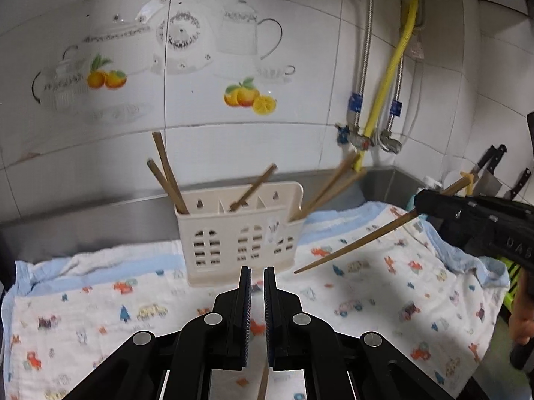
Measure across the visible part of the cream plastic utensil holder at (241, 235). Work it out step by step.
Physical size ≈ 18.7 cm
Edge pixels: (180, 239), (303, 226)
Size in pixels = √((303 − 180)² + (239 − 226)²) = 124 px
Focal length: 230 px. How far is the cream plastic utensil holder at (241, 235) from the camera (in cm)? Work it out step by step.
Distance from the camera = focal length × physical size ÷ size in pixels = 230 × 18.7 ÷ 124 = 34.7 cm
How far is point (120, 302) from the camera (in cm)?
30.3
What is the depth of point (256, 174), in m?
0.461
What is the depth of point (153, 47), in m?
0.251
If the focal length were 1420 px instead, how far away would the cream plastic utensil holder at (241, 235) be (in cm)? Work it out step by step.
Distance from the camera = focal length × physical size ÷ size in pixels = 1420 × 18.7 ÷ 124 = 214.1 cm
